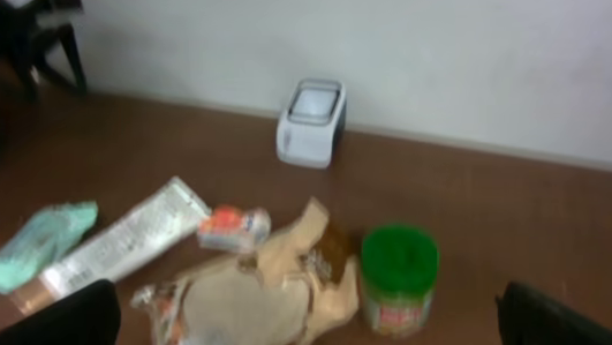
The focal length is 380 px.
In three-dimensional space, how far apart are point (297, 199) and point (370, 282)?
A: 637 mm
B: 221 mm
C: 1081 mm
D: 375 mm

B

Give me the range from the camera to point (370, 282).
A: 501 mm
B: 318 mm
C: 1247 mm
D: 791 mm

B

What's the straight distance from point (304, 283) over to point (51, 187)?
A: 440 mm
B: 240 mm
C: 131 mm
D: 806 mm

A

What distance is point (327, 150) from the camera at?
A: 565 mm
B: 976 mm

A

